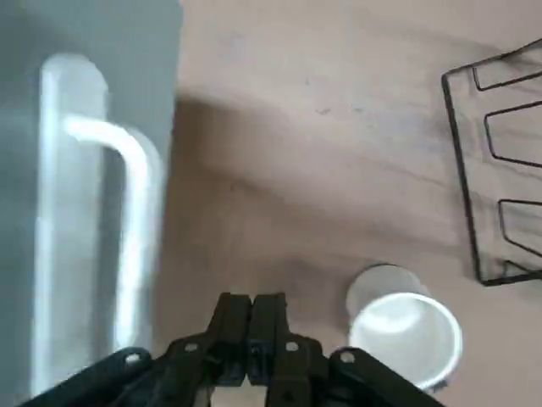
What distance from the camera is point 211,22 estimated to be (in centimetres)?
34.2

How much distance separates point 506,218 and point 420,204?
89mm

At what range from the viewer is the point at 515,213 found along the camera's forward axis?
1.109ft

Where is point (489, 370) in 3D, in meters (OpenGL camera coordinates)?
(0.247, -0.188, -0.372)

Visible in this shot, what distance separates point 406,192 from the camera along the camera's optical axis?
1.142 ft

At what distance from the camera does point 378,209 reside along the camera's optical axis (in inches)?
13.98

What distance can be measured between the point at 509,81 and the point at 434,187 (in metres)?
0.121

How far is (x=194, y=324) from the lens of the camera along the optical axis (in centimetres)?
40.9

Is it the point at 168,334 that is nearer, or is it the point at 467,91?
the point at 467,91

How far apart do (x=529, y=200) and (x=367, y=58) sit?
0.724ft

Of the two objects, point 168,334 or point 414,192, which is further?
point 168,334

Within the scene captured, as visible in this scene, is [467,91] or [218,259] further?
[218,259]

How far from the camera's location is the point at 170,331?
415mm

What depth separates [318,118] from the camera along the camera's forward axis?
0.346 m

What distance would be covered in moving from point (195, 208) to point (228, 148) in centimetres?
7.9

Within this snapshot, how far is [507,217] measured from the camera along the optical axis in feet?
1.114

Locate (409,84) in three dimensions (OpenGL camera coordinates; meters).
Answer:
(0.137, 0.124, -0.329)

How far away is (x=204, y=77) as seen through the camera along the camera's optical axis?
0.353m

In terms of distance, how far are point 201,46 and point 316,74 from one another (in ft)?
0.412

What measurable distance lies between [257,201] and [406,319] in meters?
0.211

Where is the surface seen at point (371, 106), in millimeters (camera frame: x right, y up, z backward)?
(101, 104, -337)
